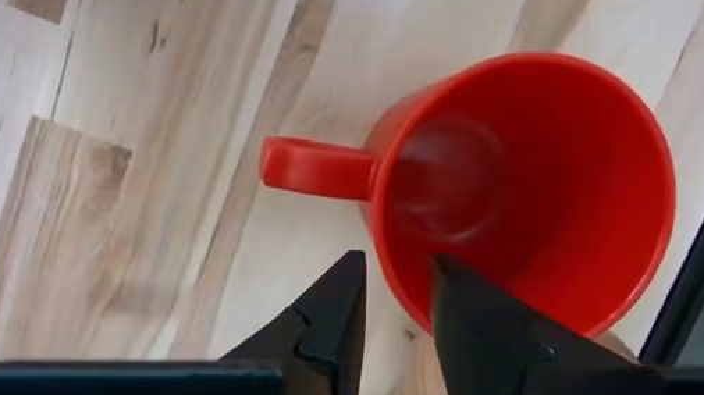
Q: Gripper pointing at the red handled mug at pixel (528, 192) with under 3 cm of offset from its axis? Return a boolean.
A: false
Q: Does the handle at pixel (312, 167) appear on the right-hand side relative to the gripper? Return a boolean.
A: false
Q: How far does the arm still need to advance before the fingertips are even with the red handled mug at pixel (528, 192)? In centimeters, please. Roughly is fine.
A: 8 cm
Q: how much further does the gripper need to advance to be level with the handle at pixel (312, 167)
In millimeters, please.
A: 23 mm
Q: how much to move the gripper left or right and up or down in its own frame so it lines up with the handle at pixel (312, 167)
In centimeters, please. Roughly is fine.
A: 2 cm to the left / 2 cm up
